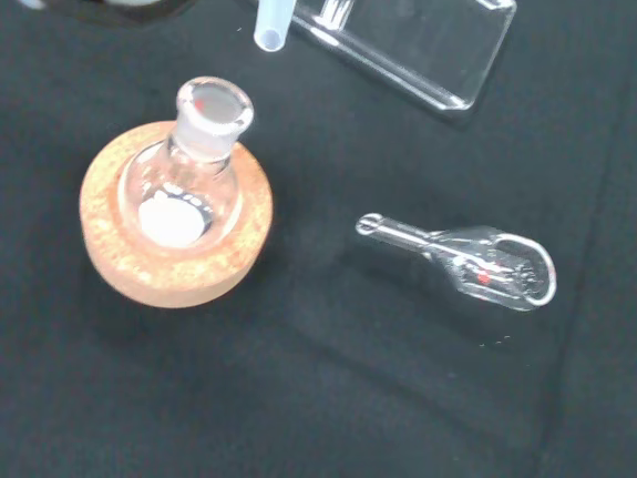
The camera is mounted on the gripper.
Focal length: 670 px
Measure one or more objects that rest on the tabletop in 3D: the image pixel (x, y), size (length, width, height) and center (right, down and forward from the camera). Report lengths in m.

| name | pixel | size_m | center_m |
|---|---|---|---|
| clear pear-shaped glass flask | [181, 193] | [0.047, 0.037, 0.100] | [-0.053, -0.021, 0.273] |
| clear pear-shaped glass flask | [515, 272] | [0.105, 0.033, 0.027] | [0.071, 0.010, 0.339] |

